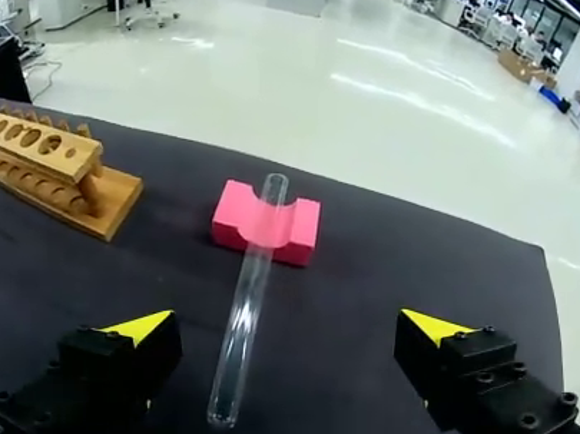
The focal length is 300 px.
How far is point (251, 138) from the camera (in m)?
1.544
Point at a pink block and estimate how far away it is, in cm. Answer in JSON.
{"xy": [291, 232], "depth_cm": 22.8}
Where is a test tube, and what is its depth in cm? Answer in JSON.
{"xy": [231, 377], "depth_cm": 18.4}
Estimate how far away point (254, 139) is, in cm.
154.2
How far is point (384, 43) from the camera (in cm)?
297.8
